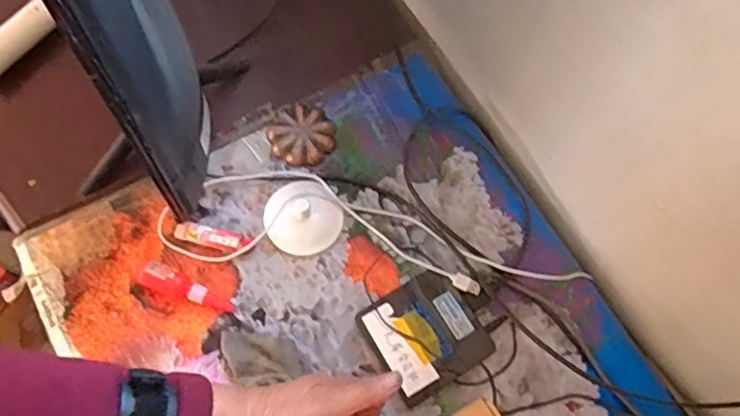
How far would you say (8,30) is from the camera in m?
0.663

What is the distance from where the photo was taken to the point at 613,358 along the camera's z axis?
573mm

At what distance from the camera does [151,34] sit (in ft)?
1.677

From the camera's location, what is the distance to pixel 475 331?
569 millimetres

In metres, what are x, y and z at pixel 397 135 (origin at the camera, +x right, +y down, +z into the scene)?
(0.032, -0.082, 0.666)

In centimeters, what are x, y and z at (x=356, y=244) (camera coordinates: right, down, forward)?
(-1.4, 3.9, 61.9)

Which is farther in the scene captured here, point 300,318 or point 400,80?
point 400,80

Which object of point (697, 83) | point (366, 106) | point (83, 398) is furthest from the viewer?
point (366, 106)

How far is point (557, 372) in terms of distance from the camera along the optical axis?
0.568 m

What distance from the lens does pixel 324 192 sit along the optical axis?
62.8 centimetres

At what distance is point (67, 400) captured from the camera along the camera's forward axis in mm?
348

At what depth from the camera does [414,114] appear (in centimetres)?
67.5

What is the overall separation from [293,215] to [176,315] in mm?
151

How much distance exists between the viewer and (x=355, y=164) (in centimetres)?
65.0

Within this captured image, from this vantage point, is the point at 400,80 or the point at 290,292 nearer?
the point at 290,292

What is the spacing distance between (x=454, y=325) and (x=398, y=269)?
0.085 metres

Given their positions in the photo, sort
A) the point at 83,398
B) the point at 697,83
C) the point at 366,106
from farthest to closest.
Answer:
the point at 366,106, the point at 697,83, the point at 83,398

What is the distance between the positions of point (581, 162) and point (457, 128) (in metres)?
0.141

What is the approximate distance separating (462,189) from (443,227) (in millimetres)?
49

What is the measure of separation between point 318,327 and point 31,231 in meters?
0.308

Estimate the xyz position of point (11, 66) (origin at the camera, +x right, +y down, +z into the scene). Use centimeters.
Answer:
(-41.5, -16.4, 67.8)

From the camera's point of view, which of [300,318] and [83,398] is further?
[300,318]

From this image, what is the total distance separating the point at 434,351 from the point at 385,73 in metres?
0.328
